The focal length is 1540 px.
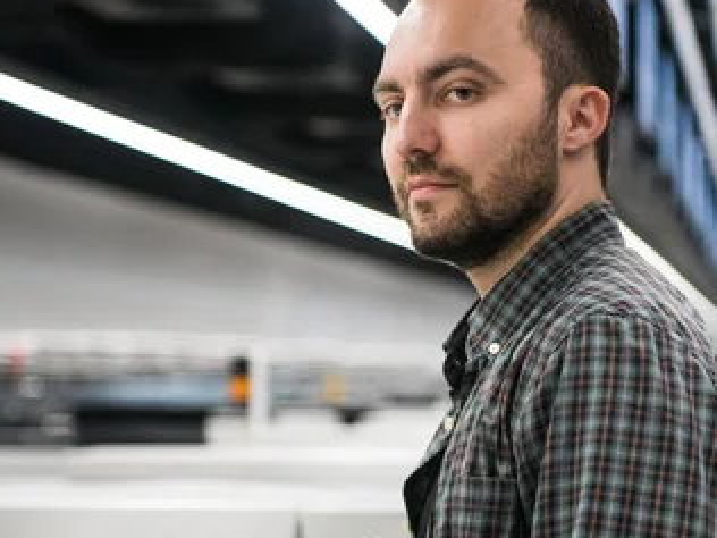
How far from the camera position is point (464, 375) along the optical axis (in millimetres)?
1546

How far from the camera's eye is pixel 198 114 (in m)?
10.1

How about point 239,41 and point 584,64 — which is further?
point 239,41

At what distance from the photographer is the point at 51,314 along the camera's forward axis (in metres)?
12.6

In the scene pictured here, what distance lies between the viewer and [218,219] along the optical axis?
1592cm

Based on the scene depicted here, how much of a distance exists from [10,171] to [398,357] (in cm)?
474

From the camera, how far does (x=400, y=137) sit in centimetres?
150

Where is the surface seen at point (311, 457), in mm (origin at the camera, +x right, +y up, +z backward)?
(-124, -503, -4091)

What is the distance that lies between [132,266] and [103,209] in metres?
0.66

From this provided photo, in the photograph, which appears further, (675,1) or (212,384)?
(212,384)

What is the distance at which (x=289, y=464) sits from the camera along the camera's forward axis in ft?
13.1

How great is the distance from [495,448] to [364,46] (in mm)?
7284

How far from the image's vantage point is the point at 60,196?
12.9 metres

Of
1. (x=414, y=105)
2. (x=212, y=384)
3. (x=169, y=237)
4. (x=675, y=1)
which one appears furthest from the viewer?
(x=169, y=237)

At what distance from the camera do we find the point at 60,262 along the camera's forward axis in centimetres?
1274

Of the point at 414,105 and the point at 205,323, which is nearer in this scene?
the point at 414,105

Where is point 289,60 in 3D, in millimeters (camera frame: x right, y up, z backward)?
(-380, 1146, -8498)

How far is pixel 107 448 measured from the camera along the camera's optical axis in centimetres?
489

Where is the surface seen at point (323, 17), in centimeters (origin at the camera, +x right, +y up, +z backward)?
(-18, 130, -796)

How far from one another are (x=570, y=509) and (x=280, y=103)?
29.2ft

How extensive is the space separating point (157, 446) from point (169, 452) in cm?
76

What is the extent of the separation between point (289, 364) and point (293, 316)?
441 centimetres

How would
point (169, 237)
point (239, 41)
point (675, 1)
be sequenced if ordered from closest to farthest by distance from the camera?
point (239, 41)
point (675, 1)
point (169, 237)
